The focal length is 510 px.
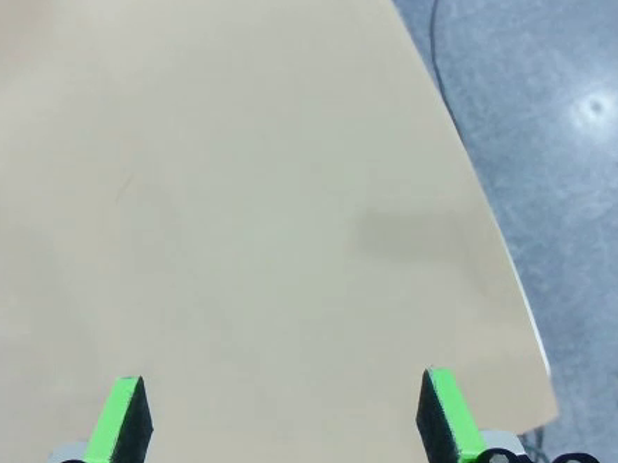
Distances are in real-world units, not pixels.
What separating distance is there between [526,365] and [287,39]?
317 mm

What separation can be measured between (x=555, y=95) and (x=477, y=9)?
11.85 inches

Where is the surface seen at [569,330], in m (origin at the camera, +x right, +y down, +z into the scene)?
(0.695, 0.258, 1.211)

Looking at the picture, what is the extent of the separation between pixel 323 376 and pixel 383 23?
0.28m

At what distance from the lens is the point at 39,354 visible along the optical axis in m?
0.43

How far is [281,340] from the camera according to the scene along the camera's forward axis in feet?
1.30

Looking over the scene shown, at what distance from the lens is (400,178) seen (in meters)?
0.37

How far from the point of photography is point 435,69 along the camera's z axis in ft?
4.01

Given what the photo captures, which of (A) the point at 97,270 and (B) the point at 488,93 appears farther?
(B) the point at 488,93

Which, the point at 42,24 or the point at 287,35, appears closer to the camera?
the point at 287,35

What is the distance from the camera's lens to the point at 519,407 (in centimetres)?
37.4

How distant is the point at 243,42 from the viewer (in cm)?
37.9

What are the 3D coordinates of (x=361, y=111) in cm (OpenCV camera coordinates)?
(4.0, -9.0, 37.2)

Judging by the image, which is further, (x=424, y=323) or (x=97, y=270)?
(x=97, y=270)

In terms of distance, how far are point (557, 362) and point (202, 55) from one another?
1227mm

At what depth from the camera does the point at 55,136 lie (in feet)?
1.34

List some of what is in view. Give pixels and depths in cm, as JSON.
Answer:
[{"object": "table", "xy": [179, 258], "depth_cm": 40.2}]

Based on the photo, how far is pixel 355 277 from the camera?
38.4 centimetres
